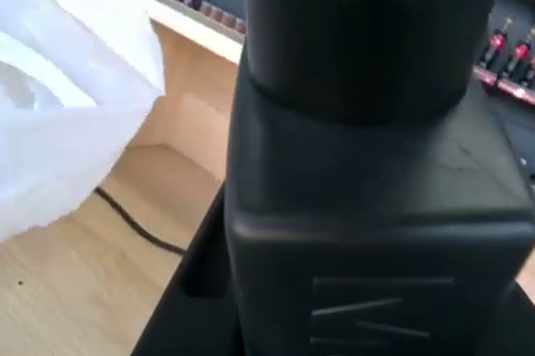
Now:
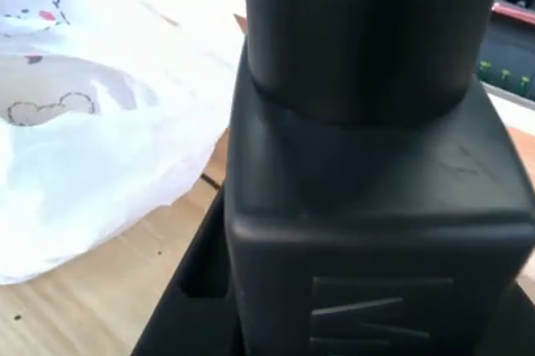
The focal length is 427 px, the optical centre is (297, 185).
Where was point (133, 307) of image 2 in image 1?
out of view
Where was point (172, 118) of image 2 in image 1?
[48, 124]
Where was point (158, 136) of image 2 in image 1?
[25, 144]
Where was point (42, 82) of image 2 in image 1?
out of view
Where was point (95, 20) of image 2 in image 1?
out of view
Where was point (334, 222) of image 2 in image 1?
on the gripper
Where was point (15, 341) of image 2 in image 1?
out of view
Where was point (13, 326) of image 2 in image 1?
out of view
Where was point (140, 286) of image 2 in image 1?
out of view
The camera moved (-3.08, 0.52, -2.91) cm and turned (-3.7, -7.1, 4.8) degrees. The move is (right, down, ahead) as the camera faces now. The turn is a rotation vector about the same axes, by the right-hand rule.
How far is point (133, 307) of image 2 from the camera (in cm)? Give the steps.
Same point in image 1: out of view, so can't triangulate
Estimated depth: about 25.0 cm
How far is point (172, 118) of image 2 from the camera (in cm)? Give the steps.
Same point in image 1: (48, 124)
Lens distortion: small
With the camera's turn undone = (48, 124) rotated by (3.7, 7.1, -4.8) degrees = (107, 118)
Disparity in x = 107 - 172 = -65 px
Pixels from centre = 107 - 297 = -190 px
Depth = (focal length * move right - pixels from centre * move ahead) / disparity = (427 * (-3.08) - (-190) * (-2.91)) / (-65) = (-1315.16 - 552.9) / (-65) = -1868.06 / (-65) = 28.7 cm
